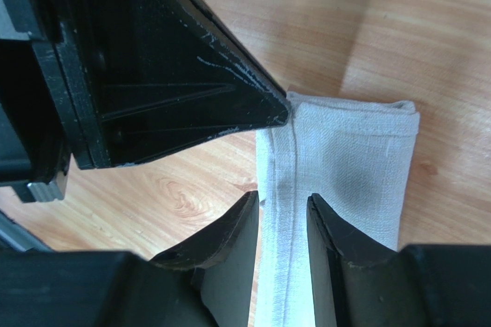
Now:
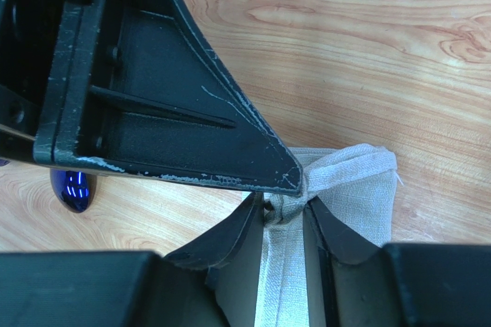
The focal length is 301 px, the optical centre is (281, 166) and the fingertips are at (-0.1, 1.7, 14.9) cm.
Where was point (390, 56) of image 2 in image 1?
out of view
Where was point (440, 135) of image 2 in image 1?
[481, 79]
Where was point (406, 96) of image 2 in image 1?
[442, 28]
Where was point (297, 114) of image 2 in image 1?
[307, 53]
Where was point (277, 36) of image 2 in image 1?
out of view
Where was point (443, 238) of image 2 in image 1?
[465, 199]
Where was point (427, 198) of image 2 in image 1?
[452, 155]
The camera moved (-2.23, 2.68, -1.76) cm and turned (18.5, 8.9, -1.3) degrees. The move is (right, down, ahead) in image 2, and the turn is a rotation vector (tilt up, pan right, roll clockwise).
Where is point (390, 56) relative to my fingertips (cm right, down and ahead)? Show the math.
Same point in image 1: out of view, so can't triangulate
Estimated depth ≈ 17.9 cm
Right of the camera = (x − centre x) × depth / focal length = (390 − 281) × 17.9 / 301 = 6.5 cm
Down from the camera = (y − centre y) × depth / focal length = (56 − 166) × 17.9 / 301 = -6.5 cm
Offset = (right, down, depth) − fingertips = (6.5, -6.5, 17.9) − (-0.1, 1.7, 14.9) = (6.6, -8.2, 3.0) cm
If I closed now, would that point be between the fingertips? no
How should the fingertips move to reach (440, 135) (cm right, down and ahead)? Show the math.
Same point in image 1: (481, 79)
Lens distortion: small
Without the rotation = (481, 79) rotated by (-18.5, -8.9, 1.3) degrees = (415, 185)
Parallax in y = 185 − 135 = 50 px
Pixels from centre = 185 − 166 = 19 px
Depth = (focal length × move down − pixels from centre × move ahead) / parallax = (301 × 2.68 − 19 × (-1.76)) / 50 = (806.68 − (-33.44)) / 50 = 840.12 / 50 = 16.8 cm
Right of the camera = (x − centre x) × depth / focal length = (440 − 281) × 16.8 / 301 = 8.9 cm
Down from the camera = (y − centre y) × depth / focal length = (135 − 166) × 16.8 / 301 = -1.7 cm
Offset = (right, down, depth) − fingertips = (8.9, -1.7, 16.8) − (-0.1, 1.7, 14.9) = (9.0, -3.4, 1.9) cm
If I closed now, would that point be between the fingertips? no
